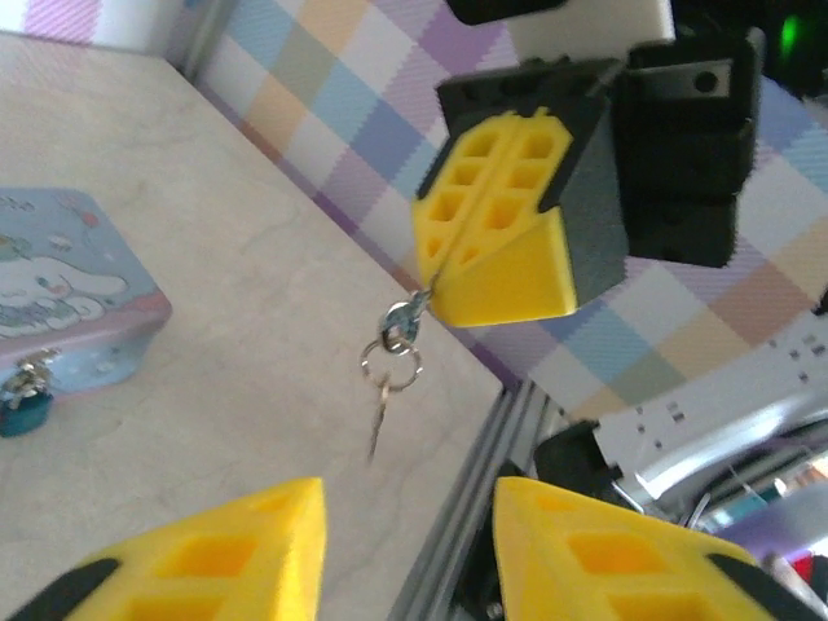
How long is a straight line from the fingertips to the small silvery clasp at column 35, row 369 (meters)? Return JSON.
=> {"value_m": 0.290}
How far is the key at column 378, row 417 from my fingertips (meters)? Return JSON.
=> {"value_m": 0.420}
Along the line the hand is pointing, how far ahead of the fingertips does the padlock at column 23, row 409 lie (meters)? Return JSON.
=> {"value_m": 0.173}
Which way is the padlock at column 23, row 409 from the fingertips, left or right, and how far (meters)? Return JSON. Count right as positive.
=> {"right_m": -0.226}
